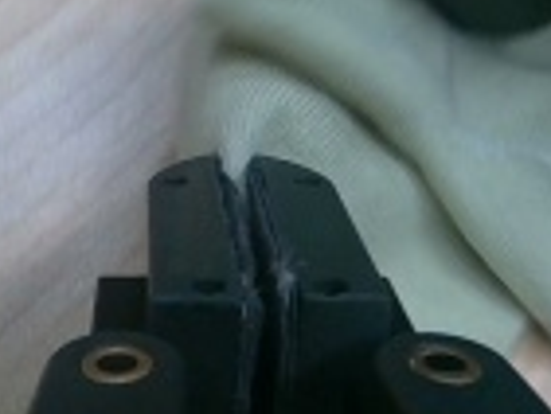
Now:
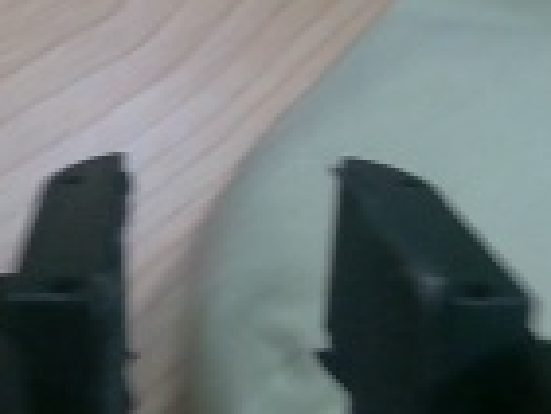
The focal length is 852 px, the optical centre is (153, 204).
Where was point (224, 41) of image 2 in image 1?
out of view
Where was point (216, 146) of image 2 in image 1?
[102, 109]
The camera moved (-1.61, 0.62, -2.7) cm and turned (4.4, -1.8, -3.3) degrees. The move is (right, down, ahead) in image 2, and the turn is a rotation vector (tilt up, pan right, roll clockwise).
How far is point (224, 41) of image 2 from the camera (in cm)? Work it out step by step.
Match in image 1: out of view, so can't triangulate
Estimated depth: about 18.4 cm
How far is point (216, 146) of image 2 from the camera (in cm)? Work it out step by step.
Match in image 1: (102, 109)
Lens distortion: small
With the camera's turn undone = (102, 109) rotated by (-4.4, 1.8, 3.3) degrees = (133, 173)
Shift in x = 133 - 216 = -83 px
Pixels from centre = 133 - 153 = -20 px
Depth = (focal length * move right - pixels from centre * move ahead) / shift = (852 * (-1.61) - (-20) * (-2.7)) / (-83) = (-1371.72 - 54) / (-83) = -1425.72 / (-83) = 17.2 cm
